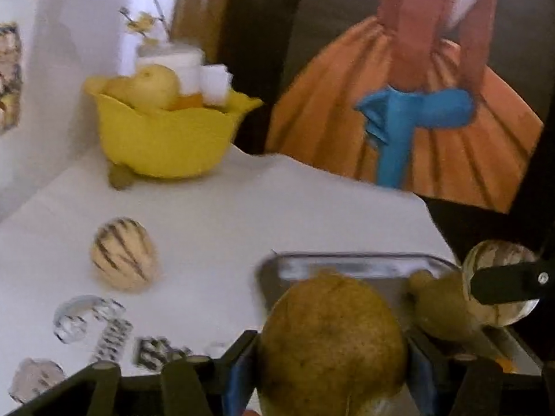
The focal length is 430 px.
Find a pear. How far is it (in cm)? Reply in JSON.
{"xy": [331, 355], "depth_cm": 11.6}
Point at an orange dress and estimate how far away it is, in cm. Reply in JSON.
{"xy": [476, 165], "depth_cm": 92.5}
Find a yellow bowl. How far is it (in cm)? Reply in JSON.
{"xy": [158, 143], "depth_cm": 43.1}
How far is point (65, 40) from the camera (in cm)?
36.4
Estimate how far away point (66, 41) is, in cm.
36.9
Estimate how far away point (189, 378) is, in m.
0.090
